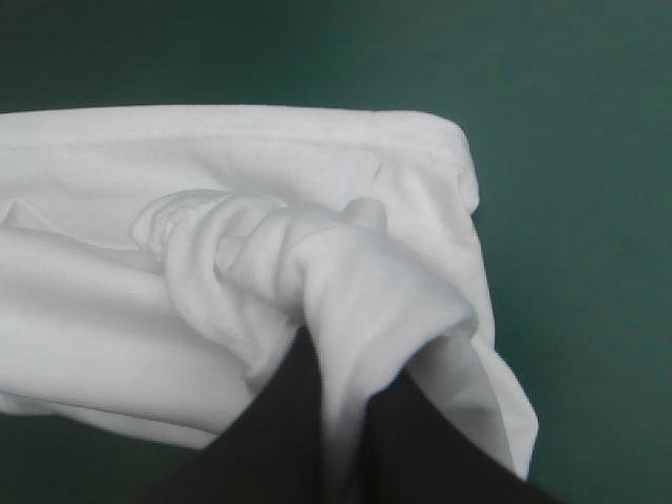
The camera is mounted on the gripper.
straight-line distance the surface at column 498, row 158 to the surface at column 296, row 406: 0.177 meters.
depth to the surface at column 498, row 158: 0.231 meters.
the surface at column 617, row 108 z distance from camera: 0.220 meters.
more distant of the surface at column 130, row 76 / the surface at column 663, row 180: The surface at column 130, row 76.
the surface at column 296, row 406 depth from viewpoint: 0.084 meters.
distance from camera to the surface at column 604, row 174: 0.220 meters.
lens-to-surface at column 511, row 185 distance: 0.229 meters.
